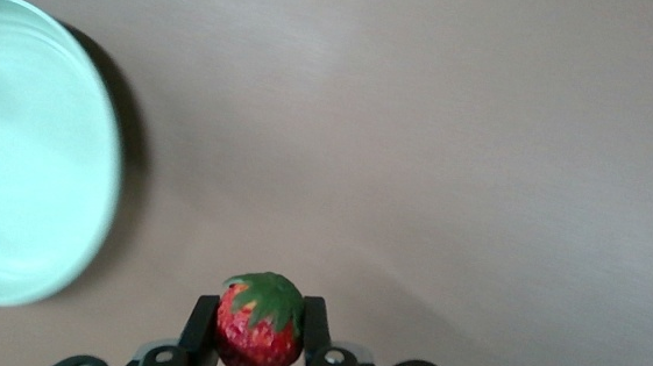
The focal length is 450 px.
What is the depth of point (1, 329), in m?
0.324
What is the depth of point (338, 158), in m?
0.259
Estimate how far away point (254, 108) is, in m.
0.267
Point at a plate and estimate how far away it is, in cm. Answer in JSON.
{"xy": [18, 170], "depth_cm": 30.2}
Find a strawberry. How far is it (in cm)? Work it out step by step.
Position in the image: (260, 309)
Edges: (217, 328), (300, 331)
Size in pixels = √((300 − 217)² + (331 − 328)²) = 83 px
Real size ≈ 2.5 cm
Distance = focal length × real size ÷ size in pixels = 450 × 2.5 ÷ 83 = 13.6 cm
